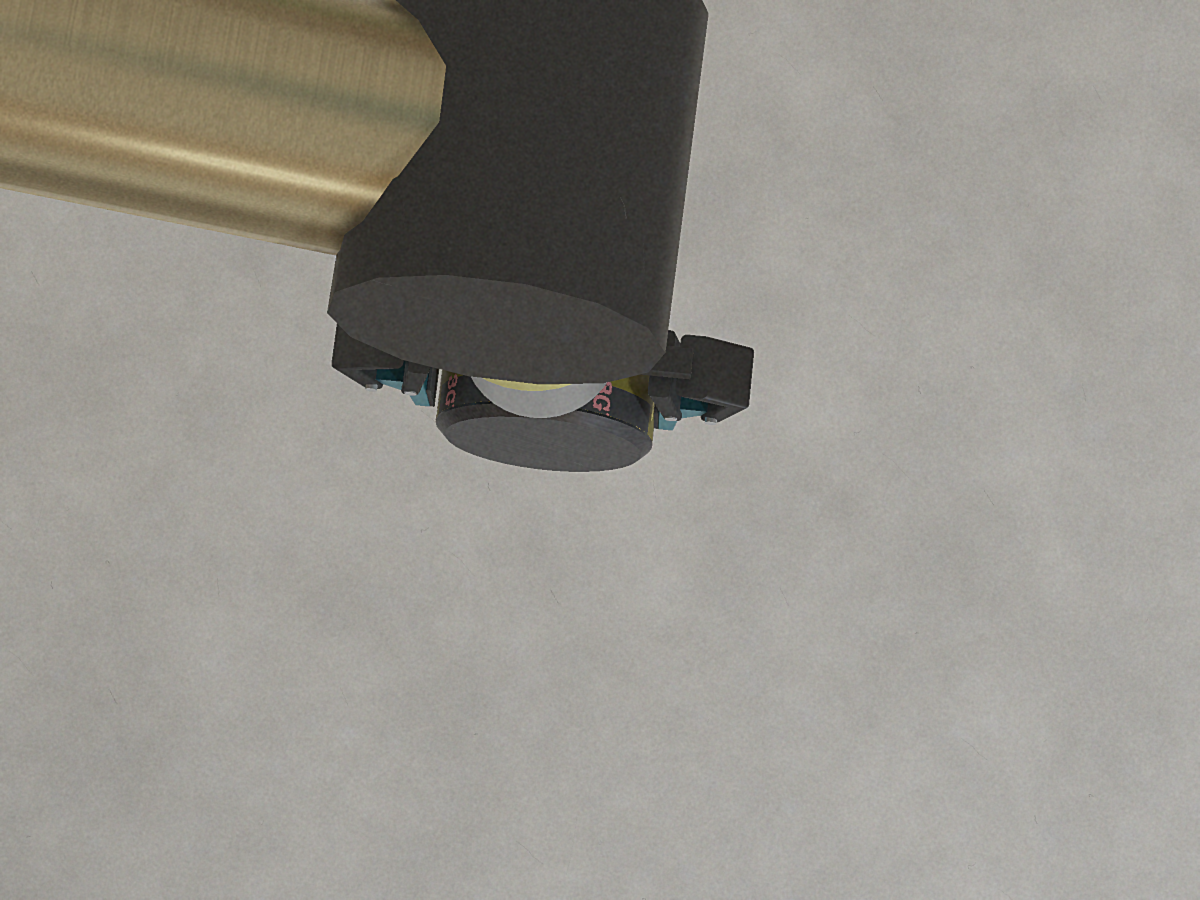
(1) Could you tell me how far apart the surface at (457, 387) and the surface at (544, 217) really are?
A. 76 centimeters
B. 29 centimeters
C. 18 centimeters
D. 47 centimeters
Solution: B
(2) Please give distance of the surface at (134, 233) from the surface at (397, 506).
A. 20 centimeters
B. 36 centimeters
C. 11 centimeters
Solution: A
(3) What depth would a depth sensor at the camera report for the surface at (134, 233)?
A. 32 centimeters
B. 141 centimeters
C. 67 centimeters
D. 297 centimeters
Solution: B
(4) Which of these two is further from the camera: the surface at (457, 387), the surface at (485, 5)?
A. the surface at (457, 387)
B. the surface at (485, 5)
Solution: A
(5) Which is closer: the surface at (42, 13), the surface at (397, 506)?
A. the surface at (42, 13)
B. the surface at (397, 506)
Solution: A
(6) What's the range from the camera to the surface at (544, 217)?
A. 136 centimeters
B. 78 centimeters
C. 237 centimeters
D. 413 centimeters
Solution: B
